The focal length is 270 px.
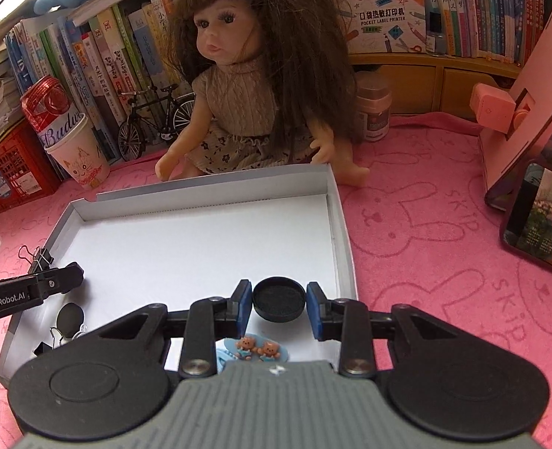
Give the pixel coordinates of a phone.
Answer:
[542, 221]

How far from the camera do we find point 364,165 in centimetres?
27.4

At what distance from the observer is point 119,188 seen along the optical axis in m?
0.332

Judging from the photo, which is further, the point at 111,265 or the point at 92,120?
the point at 92,120

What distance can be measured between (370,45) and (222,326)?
0.331 meters

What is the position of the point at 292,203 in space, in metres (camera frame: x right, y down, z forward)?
(0.014, -0.019, 0.245)

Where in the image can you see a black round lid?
[279,303]

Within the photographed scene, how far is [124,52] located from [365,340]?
42.0cm

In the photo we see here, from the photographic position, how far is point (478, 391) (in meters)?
0.039

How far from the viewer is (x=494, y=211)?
202 millimetres

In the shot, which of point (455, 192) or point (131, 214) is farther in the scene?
point (131, 214)

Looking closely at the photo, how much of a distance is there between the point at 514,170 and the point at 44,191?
65.1 centimetres

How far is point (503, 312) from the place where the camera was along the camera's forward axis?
0.144 m

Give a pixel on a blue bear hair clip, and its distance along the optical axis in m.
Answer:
[257, 349], 0.154 m

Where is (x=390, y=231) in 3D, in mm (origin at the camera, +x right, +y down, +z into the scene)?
(94, 6, 213)

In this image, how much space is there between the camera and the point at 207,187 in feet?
0.810

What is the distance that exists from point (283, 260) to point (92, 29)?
0.399 m

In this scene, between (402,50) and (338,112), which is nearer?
(338,112)

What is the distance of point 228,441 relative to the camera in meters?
0.036

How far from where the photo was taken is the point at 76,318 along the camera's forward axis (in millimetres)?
188
